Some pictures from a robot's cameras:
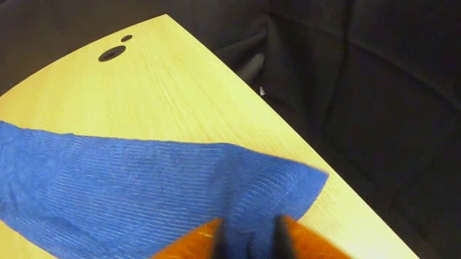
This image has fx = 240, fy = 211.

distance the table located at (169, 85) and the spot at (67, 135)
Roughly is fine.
roughly 13 cm

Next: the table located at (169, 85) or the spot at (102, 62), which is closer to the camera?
the table located at (169, 85)

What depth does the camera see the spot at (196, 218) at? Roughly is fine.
roughly 14 cm

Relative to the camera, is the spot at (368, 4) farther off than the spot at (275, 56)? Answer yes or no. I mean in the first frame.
no

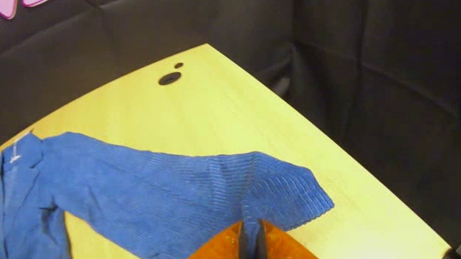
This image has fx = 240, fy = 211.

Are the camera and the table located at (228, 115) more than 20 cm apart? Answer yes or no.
yes

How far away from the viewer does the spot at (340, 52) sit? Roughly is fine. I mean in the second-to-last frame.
roughly 47 cm

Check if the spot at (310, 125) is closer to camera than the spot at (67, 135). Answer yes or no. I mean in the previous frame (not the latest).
no

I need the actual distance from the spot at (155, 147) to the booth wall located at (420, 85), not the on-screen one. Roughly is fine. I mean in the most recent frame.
roughly 55 cm

